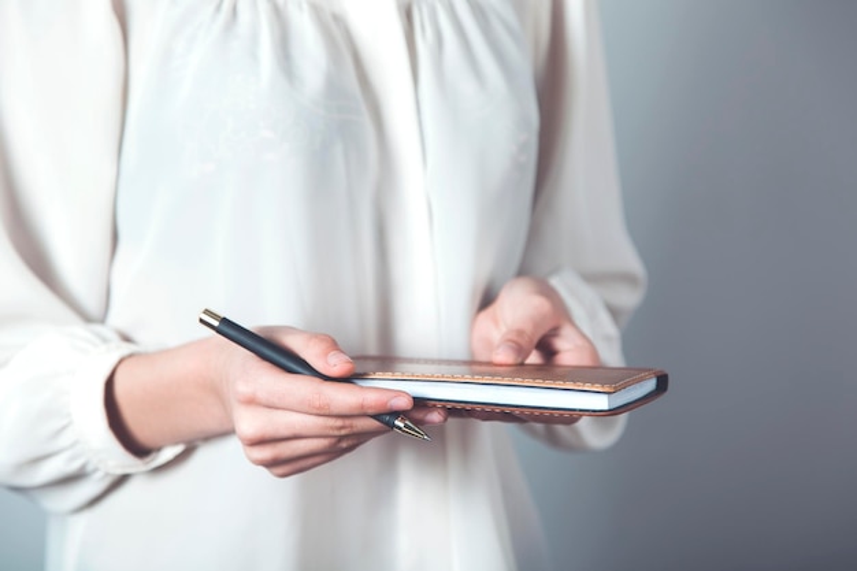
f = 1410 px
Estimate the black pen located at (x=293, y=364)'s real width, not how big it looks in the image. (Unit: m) 0.009
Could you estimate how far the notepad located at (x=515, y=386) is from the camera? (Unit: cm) 72.3
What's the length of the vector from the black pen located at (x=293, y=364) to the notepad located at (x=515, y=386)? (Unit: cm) 11.9
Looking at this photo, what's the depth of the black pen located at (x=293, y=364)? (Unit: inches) 29.4
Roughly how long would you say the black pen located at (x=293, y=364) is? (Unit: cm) 13.8
